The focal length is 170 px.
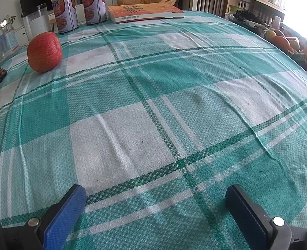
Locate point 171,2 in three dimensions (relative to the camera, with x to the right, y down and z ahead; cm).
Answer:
(18.8, -132.0, 141.9)

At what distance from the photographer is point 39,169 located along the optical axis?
0.380 feet

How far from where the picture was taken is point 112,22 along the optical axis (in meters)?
0.392

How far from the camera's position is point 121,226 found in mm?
92

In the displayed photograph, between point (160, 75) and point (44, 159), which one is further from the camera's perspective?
point (160, 75)

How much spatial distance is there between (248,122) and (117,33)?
30.5 centimetres

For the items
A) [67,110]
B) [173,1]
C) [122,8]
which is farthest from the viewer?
[173,1]

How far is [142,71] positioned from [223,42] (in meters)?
0.210

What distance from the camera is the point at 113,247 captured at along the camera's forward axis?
83 mm

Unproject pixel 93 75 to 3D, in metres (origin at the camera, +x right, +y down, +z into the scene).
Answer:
(-0.080, -0.068, 0.205)

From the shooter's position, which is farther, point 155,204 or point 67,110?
point 67,110

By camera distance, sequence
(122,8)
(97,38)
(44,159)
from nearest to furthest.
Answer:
(44,159), (97,38), (122,8)

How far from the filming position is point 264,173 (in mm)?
115

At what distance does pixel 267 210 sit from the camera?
0.307ft

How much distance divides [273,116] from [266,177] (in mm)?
86

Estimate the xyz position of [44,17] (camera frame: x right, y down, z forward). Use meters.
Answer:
(-0.314, -0.320, 0.326)

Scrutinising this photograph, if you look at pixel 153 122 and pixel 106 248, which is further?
pixel 153 122

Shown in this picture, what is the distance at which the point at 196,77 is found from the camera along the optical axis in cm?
20.2

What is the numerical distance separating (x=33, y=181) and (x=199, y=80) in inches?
8.33

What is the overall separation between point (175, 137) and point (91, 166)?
0.074 m

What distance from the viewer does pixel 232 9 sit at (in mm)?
1493

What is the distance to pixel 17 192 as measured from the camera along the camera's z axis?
99 millimetres

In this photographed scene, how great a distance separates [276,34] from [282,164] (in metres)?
0.693
